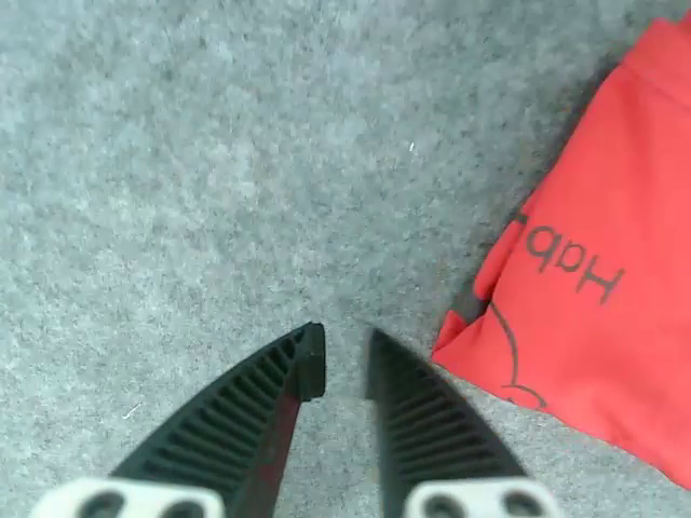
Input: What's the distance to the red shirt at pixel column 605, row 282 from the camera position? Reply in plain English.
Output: In this image, the depth of the red shirt at pixel column 605, row 282 is roughly 19.7 centimetres.
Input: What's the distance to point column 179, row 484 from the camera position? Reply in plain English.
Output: In this image, the depth of point column 179, row 484 is roughly 7.9 centimetres.
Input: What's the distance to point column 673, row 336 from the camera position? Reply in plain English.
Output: In this image, the depth of point column 673, row 336 is roughly 20.4 centimetres.
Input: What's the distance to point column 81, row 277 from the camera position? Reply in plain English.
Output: In this image, the depth of point column 81, row 277 is roughly 22.0 centimetres.
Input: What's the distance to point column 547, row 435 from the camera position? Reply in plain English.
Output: In this image, the depth of point column 547, row 435 is roughly 25.0 centimetres.
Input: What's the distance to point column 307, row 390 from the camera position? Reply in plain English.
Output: In this image, the depth of point column 307, row 390 is roughly 12.4 centimetres.
